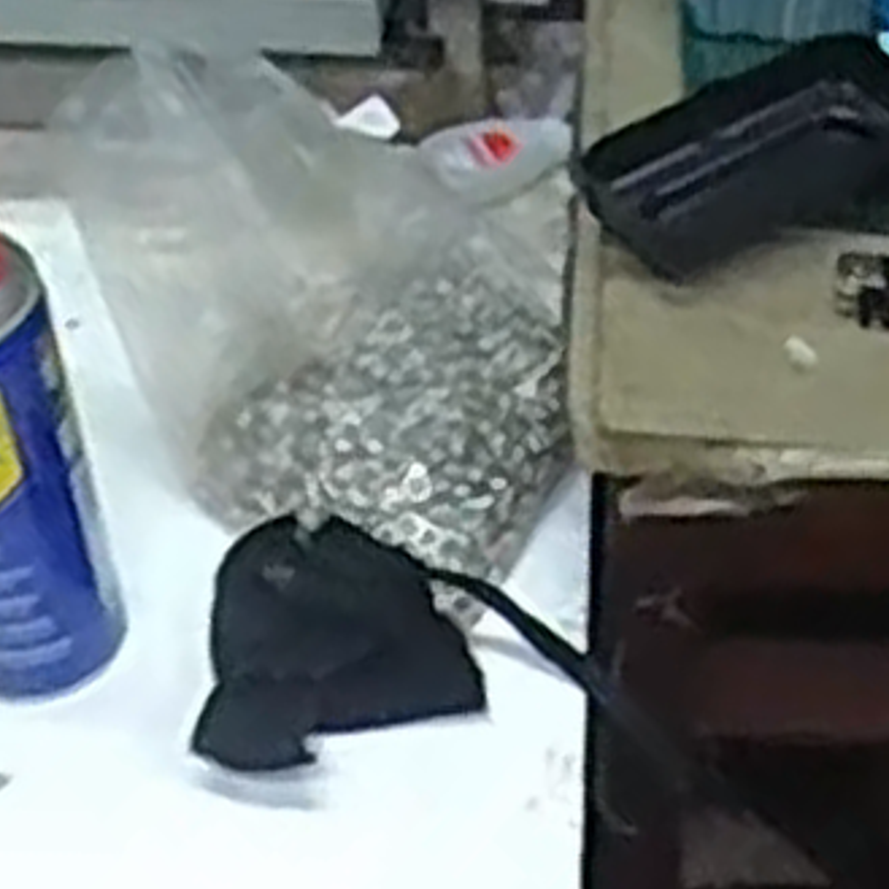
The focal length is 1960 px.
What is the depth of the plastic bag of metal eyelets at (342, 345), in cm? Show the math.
Edge pixels: (49, 123), (572, 465)
Real span: about 19.4 cm
Span in the image = sqrt((572 - 49)^2 + (465 - 123)^2) = 625 px
Depth = focal length * real span / span in the image = 1960 * 19.4 / 625 = 60.8 cm
